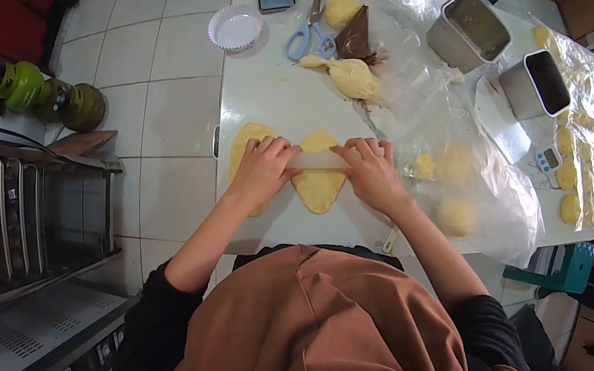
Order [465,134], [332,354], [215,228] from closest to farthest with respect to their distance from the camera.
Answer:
[332,354] → [215,228] → [465,134]

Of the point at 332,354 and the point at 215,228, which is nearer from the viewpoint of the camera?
the point at 332,354

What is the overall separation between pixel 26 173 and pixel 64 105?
0.56 meters

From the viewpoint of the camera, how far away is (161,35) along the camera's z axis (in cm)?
134.2

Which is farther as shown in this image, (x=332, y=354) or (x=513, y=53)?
(x=513, y=53)

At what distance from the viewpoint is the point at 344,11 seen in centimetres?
47.6

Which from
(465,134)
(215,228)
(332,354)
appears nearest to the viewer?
(332,354)

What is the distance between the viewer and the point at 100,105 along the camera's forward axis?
1214 mm

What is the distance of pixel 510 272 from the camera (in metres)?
1.30

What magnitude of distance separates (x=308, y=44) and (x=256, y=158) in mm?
244

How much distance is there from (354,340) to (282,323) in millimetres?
59

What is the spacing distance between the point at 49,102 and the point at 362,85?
1477 millimetres

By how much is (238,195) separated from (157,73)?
49.89 inches

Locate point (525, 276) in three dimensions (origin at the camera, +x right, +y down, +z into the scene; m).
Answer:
(1.344, 0.516, 1.263)

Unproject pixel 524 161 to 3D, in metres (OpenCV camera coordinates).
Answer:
(0.504, -0.057, 0.501)

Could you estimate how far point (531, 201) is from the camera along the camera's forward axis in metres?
0.42

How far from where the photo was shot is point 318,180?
1.615 ft

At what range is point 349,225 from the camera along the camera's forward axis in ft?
1.66

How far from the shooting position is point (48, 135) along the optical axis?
1298 millimetres

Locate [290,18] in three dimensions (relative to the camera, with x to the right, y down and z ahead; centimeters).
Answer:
(-1.0, -31.8, 49.0)

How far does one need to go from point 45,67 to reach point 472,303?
224.2cm

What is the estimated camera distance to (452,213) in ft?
1.49
